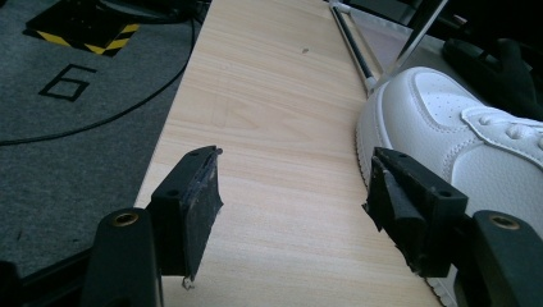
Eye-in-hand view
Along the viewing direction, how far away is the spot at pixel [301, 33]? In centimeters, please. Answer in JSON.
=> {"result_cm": 33.9}
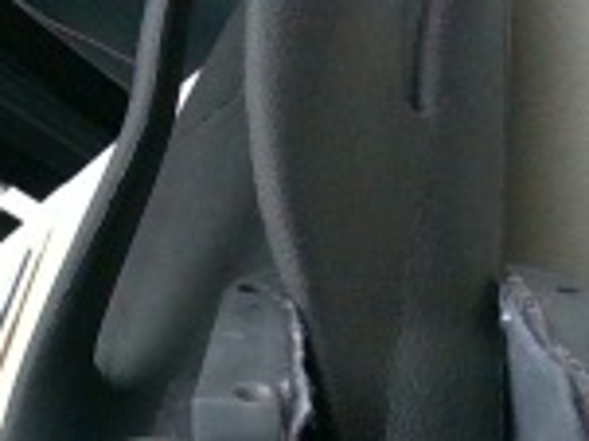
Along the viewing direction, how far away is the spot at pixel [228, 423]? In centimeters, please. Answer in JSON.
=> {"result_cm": 7.4}
